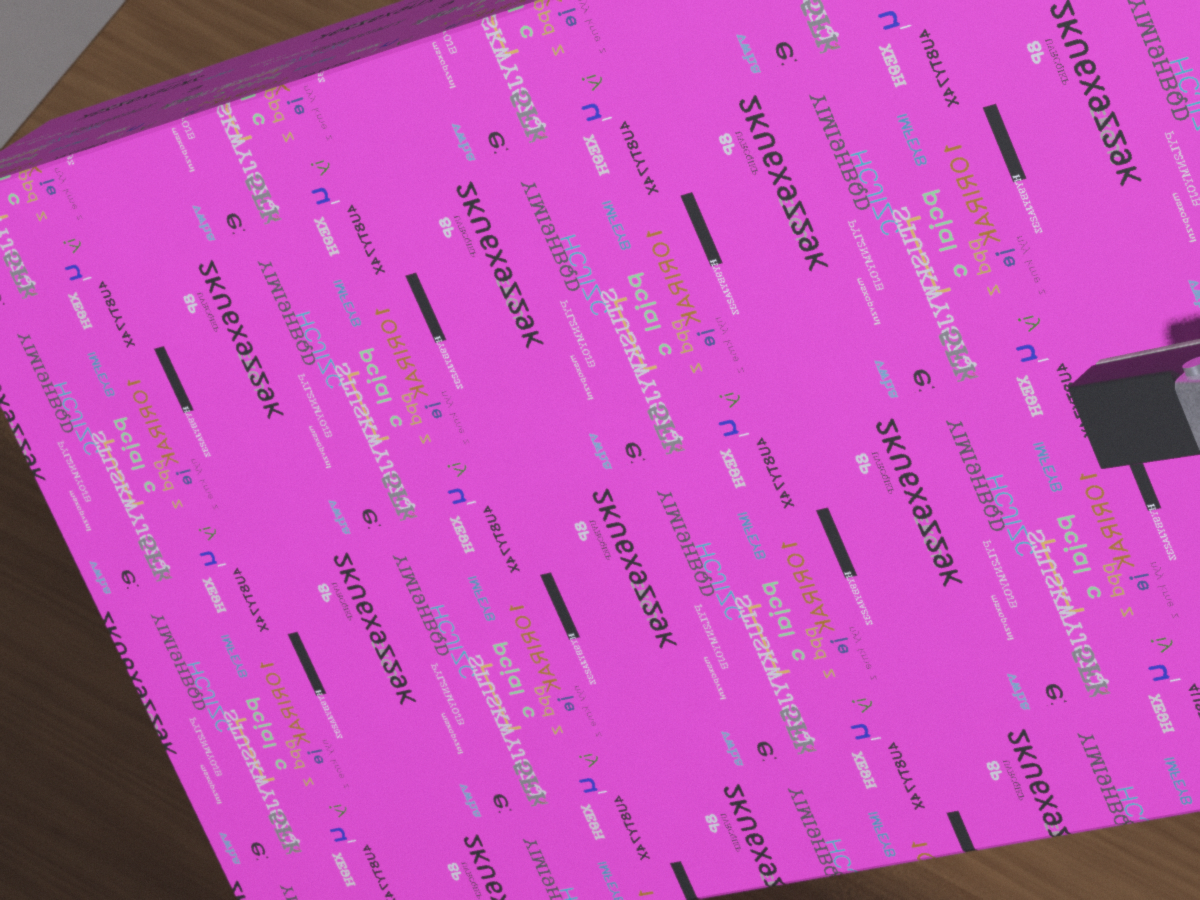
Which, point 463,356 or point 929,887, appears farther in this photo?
point 929,887

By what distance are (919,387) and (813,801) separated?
0.322 feet

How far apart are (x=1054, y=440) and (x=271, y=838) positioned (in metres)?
0.221

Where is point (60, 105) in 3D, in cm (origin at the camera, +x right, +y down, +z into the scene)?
(-15.5, -9.9, 122.3)

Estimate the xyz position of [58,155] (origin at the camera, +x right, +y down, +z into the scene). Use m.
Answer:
(-0.111, -0.060, 0.870)

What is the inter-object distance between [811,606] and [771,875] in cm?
6.5

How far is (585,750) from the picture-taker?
865 mm

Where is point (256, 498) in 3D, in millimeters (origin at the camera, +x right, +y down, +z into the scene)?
(-71, 10, 878)

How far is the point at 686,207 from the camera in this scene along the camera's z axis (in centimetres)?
79.8

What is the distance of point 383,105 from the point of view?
2.693 ft

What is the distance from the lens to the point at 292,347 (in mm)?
856

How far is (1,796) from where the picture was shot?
1.108 metres

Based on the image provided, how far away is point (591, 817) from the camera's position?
87.2 cm

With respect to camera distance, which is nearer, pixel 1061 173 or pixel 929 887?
pixel 1061 173

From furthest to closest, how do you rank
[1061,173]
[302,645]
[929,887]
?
1. [929,887]
2. [302,645]
3. [1061,173]

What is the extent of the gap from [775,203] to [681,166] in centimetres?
2.0

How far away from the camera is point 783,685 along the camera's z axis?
0.835 metres

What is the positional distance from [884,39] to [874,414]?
75 mm

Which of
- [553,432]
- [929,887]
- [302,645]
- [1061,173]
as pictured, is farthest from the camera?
[929,887]

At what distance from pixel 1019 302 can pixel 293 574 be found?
0.605 ft

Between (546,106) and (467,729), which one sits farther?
(467,729)

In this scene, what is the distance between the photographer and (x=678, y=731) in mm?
852

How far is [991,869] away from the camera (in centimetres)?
110.1
